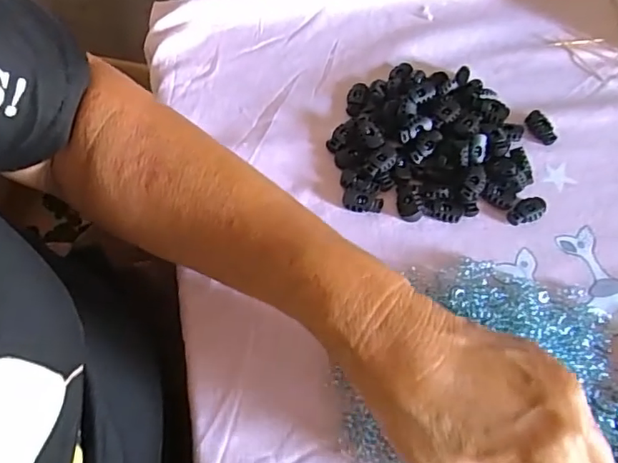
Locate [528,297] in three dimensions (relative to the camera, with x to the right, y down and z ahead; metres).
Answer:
(0.142, 0.043, 0.356)

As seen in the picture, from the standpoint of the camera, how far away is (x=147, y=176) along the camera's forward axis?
10.80 inches

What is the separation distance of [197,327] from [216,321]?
0.041 feet

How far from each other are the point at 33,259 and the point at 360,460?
19.8cm

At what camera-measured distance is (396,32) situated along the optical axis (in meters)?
0.486

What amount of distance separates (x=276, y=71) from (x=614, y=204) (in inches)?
10.92

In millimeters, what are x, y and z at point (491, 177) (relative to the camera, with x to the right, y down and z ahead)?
(133, -39, 404)

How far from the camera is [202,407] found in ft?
1.048

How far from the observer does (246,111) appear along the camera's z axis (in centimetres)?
43.7

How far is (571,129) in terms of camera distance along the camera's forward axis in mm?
436

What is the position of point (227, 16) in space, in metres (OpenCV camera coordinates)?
(-0.069, -0.183, 0.470)

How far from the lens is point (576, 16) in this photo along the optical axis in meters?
0.512

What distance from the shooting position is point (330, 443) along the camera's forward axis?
30.9cm

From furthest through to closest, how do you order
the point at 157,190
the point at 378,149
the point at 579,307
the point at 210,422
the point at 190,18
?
1. the point at 190,18
2. the point at 378,149
3. the point at 579,307
4. the point at 210,422
5. the point at 157,190

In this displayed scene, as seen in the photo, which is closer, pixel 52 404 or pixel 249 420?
pixel 52 404

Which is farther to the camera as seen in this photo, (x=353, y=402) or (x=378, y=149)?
(x=378, y=149)

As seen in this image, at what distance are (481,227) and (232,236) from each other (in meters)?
0.202

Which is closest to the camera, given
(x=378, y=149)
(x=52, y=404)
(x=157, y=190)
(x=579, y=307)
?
(x=52, y=404)

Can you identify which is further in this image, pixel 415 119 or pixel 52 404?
pixel 415 119

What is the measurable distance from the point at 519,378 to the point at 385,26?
357mm

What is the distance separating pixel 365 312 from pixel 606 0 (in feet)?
1.488

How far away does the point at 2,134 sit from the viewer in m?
0.255

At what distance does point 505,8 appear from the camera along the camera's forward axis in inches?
19.90
